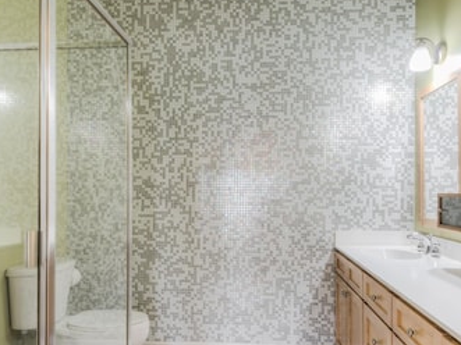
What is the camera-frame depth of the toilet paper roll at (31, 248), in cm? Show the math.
Edges: (31, 229), (30, 267)
Real size across the line of sight ~ 13.9 cm
Apparent size = sqrt((31 - 30)**2 + (267 - 229)**2) = 38 px
Focal length ~ 390 px
Distance from the camera = focal length * real size / apparent size = 390 * 13.9 / 38 = 142.7 cm
